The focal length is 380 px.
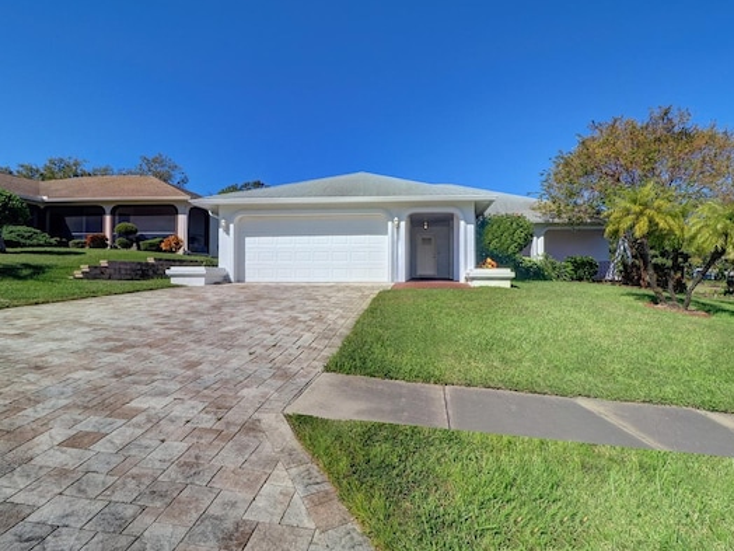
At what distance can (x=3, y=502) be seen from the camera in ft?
6.58

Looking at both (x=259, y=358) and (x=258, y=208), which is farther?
(x=258, y=208)

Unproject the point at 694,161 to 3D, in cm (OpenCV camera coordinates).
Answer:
(1338, -463, 1451)

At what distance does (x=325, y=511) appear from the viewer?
198 cm

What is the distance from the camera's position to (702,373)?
4480 mm

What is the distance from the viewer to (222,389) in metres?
3.65

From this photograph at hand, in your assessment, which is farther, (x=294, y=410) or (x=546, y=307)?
(x=546, y=307)

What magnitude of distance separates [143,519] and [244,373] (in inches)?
87.8

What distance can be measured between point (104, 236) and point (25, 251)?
594 centimetres

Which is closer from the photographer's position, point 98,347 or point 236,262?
point 98,347

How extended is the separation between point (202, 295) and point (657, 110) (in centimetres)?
1895

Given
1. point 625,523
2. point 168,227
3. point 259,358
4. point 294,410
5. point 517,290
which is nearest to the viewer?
point 625,523

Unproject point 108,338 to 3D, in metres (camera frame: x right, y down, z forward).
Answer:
(-3.49, 0.85, 5.44)

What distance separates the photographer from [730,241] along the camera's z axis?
737cm

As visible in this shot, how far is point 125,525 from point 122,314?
6.41m

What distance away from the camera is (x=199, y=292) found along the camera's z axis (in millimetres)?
11052

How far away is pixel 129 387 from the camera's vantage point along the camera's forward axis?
362 cm

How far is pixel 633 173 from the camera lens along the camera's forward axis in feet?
50.7

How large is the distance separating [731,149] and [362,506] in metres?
20.3

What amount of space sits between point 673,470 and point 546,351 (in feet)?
9.17

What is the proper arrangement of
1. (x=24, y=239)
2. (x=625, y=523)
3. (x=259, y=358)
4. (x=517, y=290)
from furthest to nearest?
(x=24, y=239), (x=517, y=290), (x=259, y=358), (x=625, y=523)

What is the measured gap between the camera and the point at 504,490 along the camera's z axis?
7.14ft

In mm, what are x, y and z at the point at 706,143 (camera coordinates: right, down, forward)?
(13733, -5315, 14294)
